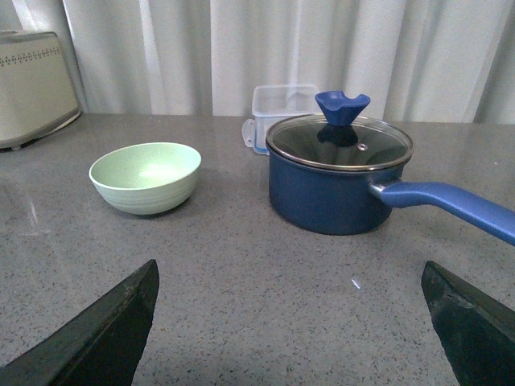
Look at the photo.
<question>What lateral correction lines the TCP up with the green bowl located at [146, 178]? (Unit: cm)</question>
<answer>Left: 16.6 cm.</answer>
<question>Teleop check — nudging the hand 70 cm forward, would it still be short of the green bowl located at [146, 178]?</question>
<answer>No.</answer>
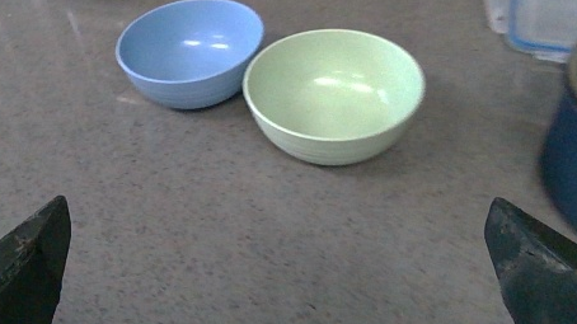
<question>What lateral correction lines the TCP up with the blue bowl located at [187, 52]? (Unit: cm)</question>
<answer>Left: 4.7 cm.</answer>
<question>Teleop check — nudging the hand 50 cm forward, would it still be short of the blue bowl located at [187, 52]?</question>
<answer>No.</answer>
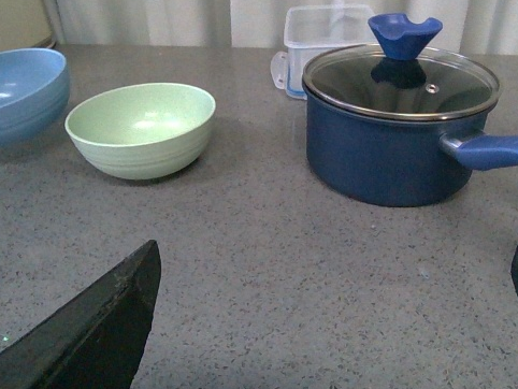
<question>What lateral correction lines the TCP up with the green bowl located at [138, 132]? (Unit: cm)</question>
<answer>Left: 17.1 cm.</answer>
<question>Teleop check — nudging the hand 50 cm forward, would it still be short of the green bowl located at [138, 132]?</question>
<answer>No.</answer>
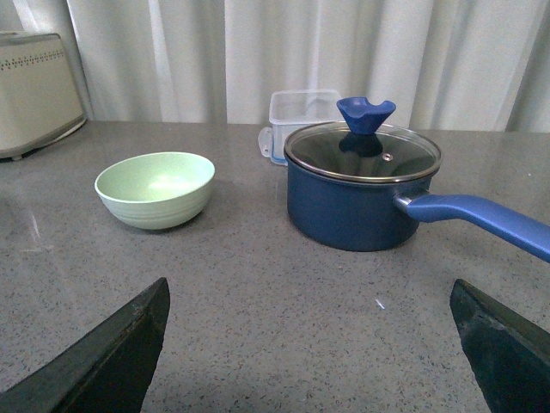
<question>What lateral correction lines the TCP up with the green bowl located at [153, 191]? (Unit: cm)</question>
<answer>Left: 16.9 cm.</answer>
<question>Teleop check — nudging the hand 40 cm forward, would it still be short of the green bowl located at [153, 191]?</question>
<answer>No.</answer>
